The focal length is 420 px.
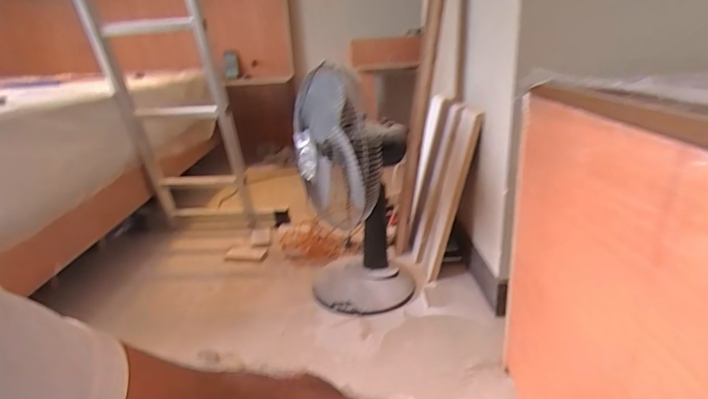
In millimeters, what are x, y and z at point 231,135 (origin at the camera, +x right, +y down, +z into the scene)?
(-432, -228, 1497)

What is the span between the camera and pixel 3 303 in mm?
232

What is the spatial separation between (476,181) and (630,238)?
733 millimetres

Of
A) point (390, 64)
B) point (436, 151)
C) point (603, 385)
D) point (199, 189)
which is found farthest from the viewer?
point (390, 64)

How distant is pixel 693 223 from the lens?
33.7cm

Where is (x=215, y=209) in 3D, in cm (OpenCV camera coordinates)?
(-55.0, 3.8, 168.3)

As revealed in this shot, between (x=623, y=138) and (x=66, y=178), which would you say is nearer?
(x=623, y=138)

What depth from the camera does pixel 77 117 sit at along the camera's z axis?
1186 mm

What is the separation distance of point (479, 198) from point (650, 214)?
766 mm

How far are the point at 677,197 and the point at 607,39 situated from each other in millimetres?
1081

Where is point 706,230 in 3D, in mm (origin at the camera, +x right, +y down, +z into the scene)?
(270, 24, 324)

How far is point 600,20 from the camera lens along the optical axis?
118.7cm

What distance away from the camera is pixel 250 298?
4.126 feet

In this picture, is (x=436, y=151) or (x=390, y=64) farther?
(x=390, y=64)

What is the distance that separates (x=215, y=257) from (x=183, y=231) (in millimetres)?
308

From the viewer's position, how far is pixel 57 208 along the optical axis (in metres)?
1.071

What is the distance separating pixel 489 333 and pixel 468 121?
564mm

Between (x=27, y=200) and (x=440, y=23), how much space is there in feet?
3.910

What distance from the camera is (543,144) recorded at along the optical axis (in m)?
0.651

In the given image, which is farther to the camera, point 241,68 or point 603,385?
point 241,68

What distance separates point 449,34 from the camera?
130.4cm

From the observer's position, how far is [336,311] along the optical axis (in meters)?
1.131

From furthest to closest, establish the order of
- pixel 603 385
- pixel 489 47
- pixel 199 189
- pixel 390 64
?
pixel 390 64, pixel 199 189, pixel 489 47, pixel 603 385
